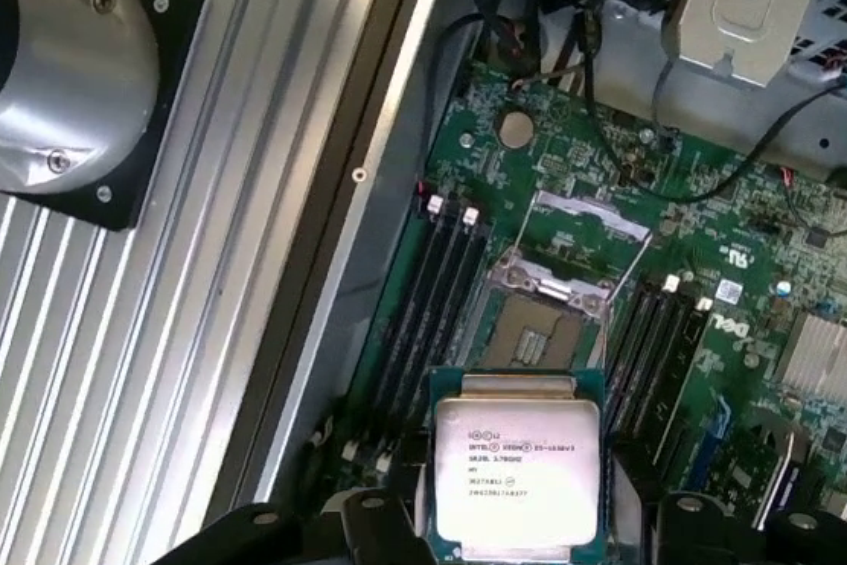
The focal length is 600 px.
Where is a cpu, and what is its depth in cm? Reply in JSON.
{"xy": [517, 469], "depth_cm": 14.1}
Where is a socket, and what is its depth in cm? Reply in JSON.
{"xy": [544, 322], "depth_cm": 34.1}
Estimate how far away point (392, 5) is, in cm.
18.8
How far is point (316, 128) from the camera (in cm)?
36.9
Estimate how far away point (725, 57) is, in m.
0.252
